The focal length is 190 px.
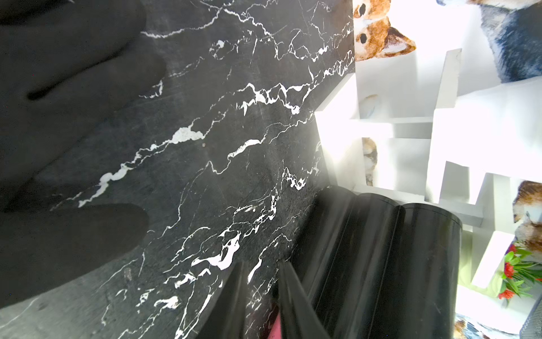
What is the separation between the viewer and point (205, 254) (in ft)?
0.610

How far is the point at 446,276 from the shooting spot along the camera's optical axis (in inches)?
7.93

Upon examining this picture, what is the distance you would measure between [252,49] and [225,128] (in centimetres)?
8.6

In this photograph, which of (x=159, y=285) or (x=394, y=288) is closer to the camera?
(x=159, y=285)

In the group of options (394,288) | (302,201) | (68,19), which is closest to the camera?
(68,19)

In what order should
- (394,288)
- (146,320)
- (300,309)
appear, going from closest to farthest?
(300,309), (146,320), (394,288)

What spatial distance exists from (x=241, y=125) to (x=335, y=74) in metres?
0.242

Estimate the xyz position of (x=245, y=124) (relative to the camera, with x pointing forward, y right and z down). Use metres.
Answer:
(0.205, -0.021, -0.042)

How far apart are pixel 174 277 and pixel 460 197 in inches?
22.62

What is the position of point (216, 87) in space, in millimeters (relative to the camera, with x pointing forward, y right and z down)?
(175, -45, -67)

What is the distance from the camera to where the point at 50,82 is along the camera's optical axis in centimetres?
8.8

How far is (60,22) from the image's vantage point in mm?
90

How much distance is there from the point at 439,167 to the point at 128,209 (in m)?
0.338

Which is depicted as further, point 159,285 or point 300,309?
point 159,285

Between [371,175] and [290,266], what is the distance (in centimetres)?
53.2

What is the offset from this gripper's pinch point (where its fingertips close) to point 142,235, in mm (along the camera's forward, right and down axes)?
(14, -70, -13)

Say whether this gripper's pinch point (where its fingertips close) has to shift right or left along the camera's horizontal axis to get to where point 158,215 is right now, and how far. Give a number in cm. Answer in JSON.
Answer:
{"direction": "left", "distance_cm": 8.4}

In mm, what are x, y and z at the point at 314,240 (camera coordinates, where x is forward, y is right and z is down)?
(277, 73, 102)

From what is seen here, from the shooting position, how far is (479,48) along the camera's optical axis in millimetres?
312

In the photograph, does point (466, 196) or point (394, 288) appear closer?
point (394, 288)

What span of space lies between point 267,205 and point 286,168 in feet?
0.189

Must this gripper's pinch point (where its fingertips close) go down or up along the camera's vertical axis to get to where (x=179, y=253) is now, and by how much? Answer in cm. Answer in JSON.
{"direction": "down", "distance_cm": 2.2}

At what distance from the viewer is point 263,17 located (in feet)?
0.680

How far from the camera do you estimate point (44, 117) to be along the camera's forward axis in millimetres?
87

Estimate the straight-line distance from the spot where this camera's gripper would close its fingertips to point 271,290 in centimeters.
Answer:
21.4

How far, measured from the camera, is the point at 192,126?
16.2 centimetres

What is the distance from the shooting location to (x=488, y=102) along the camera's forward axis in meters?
0.240
